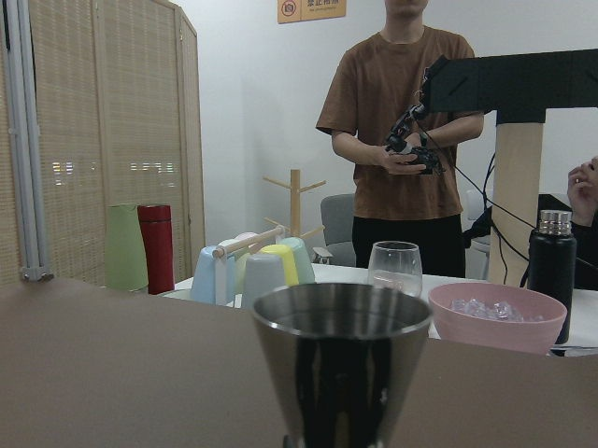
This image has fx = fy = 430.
**Which would the camera see as farther away: the cup near column 340, row 365 or the spot at column 43, row 60? Answer in a sentence.**
The spot at column 43, row 60 lies farther out.

**Please identify which of the spot at column 42, row 208 and the person near column 381, row 82 is nearest the camera. Answer in a sentence.**
The spot at column 42, row 208 is closer.

**Which is nearer to us in this shot, the spot at column 269, row 241 or the spot at column 178, row 87? Answer in a sentence.**
The spot at column 269, row 241 sits closer.

**How far would I have to move to get from the cup near column 340, row 365 to the spot at column 43, row 60 in a straight line? I need it in metres. Answer in a sentence.**
They're about 1.429 m apart.

